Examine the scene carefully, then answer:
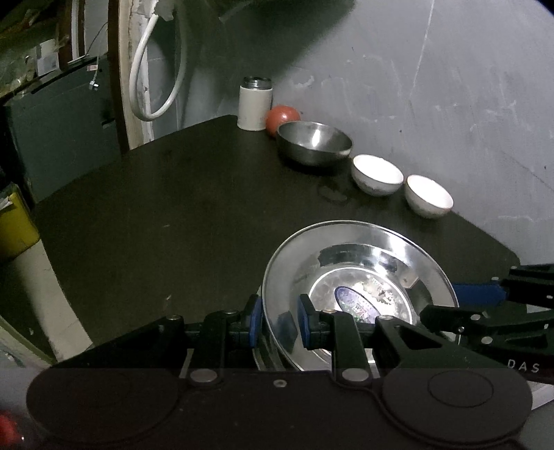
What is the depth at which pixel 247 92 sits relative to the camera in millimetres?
451

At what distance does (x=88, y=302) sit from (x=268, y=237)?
0.679 feet

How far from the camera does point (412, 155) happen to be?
0.400 metres

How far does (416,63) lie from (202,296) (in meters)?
0.448

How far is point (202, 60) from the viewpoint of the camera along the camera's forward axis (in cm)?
53.1

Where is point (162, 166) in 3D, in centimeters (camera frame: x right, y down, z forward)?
(-18.7, -11.1, 36.9)

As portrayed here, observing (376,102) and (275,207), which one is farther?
(376,102)

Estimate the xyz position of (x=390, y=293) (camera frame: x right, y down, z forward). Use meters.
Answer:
(0.089, 0.047, 0.194)

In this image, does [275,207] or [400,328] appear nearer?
[400,328]

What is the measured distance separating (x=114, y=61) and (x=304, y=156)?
650mm

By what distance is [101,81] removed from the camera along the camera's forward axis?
63.7cm

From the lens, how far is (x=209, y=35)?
18.61 inches

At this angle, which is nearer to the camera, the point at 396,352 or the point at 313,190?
the point at 396,352

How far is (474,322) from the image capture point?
0.405 ft

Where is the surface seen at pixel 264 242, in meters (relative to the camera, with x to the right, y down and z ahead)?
(-0.018, 0.006, 0.283)

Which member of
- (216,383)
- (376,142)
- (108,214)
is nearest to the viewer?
(216,383)

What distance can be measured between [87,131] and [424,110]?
1092 millimetres

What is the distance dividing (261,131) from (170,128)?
15.31 inches

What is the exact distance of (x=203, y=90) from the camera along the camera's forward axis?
58.9 cm

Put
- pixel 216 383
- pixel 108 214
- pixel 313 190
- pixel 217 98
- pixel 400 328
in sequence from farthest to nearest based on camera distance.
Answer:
pixel 217 98
pixel 313 190
pixel 108 214
pixel 400 328
pixel 216 383

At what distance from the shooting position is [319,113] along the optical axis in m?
0.462

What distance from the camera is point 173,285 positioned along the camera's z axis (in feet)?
0.744

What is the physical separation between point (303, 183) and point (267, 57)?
307mm
